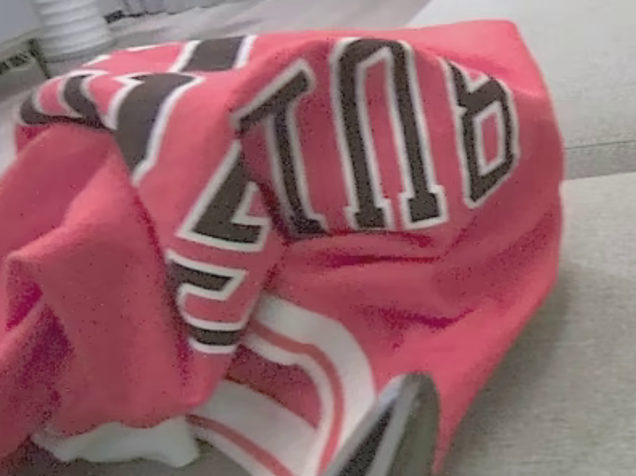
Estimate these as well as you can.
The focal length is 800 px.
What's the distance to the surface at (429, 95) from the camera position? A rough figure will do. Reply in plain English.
The camera depth at the surface at (429, 95) is 0.23 m.
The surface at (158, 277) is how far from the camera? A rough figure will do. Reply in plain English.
Measured from the camera, the surface at (158, 277) is 0.22 m away.
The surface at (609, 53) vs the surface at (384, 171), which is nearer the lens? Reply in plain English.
Comparing the surface at (609, 53) and the surface at (384, 171), the smaller distance from the camera belongs to the surface at (384, 171).
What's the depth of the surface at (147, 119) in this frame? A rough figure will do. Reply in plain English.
Relative to the camera, the surface at (147, 119) sits at a depth of 0.22 m.
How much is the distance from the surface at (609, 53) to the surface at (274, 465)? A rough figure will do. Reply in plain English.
From the surface at (609, 53) to the surface at (274, 465) it is 0.50 m.
